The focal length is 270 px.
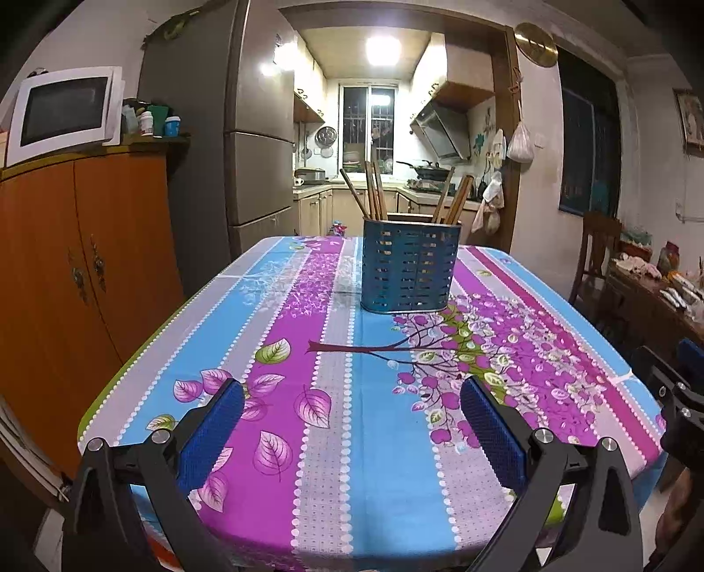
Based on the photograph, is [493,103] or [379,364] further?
[493,103]

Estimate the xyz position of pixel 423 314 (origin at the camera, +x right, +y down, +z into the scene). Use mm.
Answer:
(114, 23, 417)

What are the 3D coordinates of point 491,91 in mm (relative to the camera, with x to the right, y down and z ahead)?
(973, -1443, 1270)

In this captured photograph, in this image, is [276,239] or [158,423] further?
[276,239]

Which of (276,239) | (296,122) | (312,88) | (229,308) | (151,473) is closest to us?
(151,473)

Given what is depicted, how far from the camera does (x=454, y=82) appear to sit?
129.0 cm

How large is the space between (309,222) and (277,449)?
2.032m

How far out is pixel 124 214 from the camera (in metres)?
0.578

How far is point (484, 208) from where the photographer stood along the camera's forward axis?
1501mm

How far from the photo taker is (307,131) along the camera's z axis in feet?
10.060

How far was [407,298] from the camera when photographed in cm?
40.8

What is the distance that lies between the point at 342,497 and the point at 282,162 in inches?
51.57

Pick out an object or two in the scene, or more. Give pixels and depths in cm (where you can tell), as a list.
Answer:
- floral purple-and-blue tablecloth (352, 440): 21.7 cm
- perforated blue metal utensil caddy (409, 269): 38.6 cm
- orange wooden cabinet (66, 264)

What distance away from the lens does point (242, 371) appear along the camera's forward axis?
0.956ft

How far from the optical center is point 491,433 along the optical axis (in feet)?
0.264

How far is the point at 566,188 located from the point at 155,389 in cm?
215.9

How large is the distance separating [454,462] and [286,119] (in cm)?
141.4

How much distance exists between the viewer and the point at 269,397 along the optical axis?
25.8 cm
